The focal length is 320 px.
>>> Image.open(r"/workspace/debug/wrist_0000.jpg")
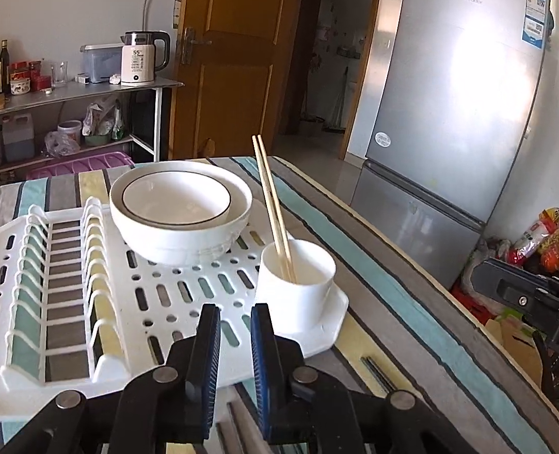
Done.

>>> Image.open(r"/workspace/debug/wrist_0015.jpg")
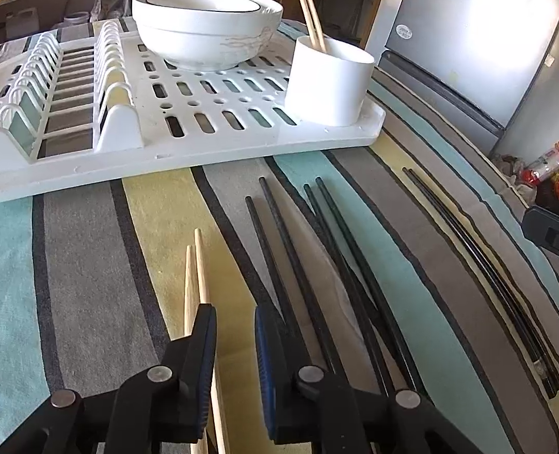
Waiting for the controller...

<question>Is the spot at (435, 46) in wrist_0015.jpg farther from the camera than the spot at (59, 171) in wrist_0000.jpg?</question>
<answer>nope</answer>
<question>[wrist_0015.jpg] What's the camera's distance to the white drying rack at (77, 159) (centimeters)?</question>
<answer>16.2 cm</answer>
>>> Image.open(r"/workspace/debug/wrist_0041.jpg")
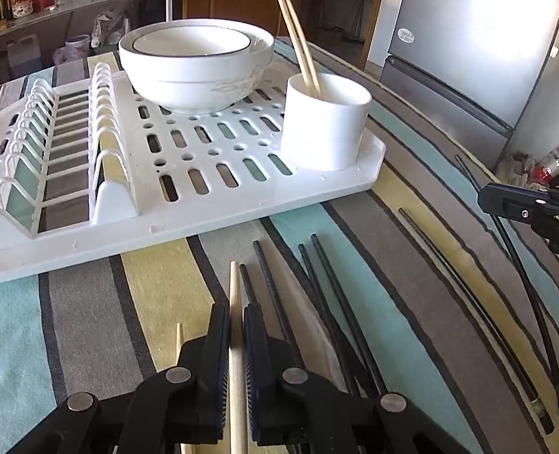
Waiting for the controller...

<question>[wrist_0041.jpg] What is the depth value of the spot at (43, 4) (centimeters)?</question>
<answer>81.2 cm</answer>
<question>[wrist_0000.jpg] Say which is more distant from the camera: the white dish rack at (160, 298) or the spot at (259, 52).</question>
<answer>the spot at (259, 52)</answer>
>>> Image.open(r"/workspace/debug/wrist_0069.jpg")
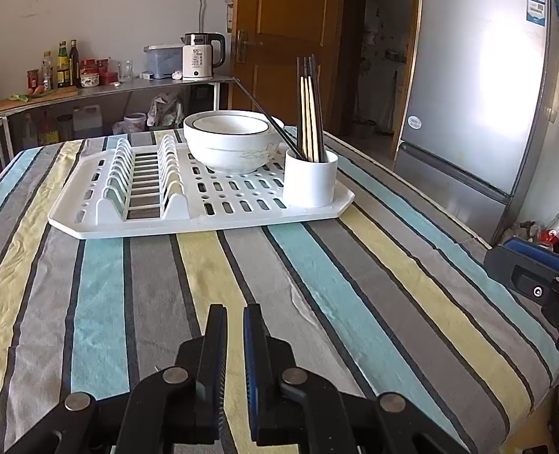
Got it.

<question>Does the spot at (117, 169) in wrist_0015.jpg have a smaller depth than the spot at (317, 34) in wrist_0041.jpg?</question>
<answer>yep</answer>
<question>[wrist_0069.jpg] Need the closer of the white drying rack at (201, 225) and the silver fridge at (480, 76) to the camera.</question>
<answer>the white drying rack</answer>
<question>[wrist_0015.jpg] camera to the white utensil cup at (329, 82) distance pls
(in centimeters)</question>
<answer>22.7 cm</answer>
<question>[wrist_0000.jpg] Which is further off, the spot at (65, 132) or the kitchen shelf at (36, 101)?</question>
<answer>the spot at (65, 132)</answer>
